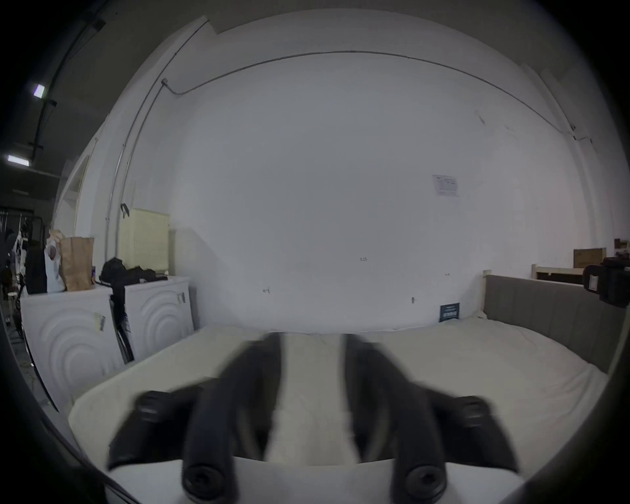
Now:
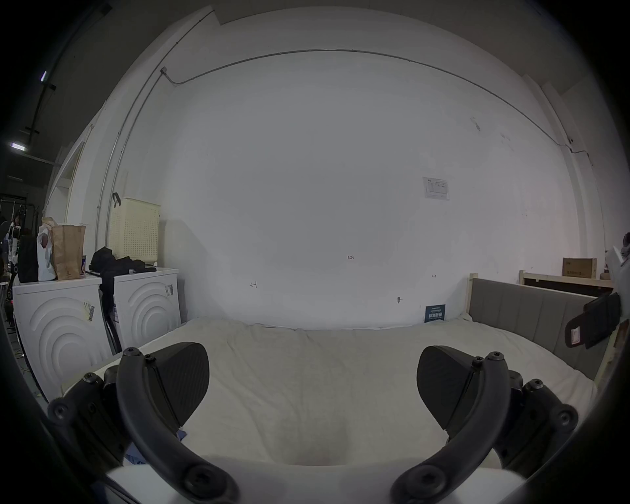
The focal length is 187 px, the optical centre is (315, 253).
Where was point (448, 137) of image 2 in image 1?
[453, 133]
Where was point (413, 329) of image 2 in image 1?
[428, 329]
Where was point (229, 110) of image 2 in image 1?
[233, 117]
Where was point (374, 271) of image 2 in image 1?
[387, 272]
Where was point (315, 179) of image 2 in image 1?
[323, 182]
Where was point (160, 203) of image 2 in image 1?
[169, 212]
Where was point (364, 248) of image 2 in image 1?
[376, 249]
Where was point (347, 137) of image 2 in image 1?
[353, 138]
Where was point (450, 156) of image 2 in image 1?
[457, 152]
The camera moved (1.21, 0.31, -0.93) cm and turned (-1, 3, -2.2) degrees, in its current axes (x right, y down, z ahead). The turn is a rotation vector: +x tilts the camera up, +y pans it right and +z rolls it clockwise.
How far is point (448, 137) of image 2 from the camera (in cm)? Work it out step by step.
Same point in image 1: (453, 133)
Lens distortion: too large to triangulate
Estimated depth ≈ 114.6 cm
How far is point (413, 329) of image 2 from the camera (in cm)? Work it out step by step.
Same point in image 1: (428, 329)
Lens distortion: too large to triangulate
Estimated depth ≈ 101.9 cm
